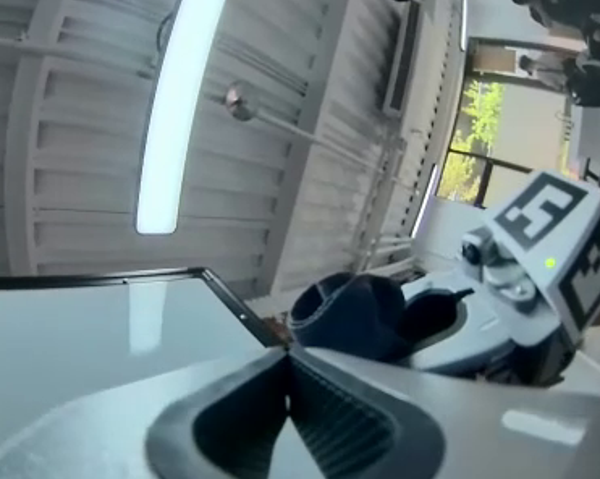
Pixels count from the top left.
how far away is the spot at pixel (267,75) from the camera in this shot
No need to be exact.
1.5 meters.
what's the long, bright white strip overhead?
a ceiling light
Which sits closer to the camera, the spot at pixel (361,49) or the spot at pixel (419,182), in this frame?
The spot at pixel (361,49).
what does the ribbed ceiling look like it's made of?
it looks like it's made of corrugated metal.
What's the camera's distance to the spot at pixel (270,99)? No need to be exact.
1.6 meters.
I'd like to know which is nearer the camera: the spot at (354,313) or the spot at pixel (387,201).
The spot at (354,313).
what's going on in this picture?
a tilted view from a gripper's camera shows its dark ridged fingers in front, a white device with black and white square markers on the right, and a ribbed ceiling with a long light above.
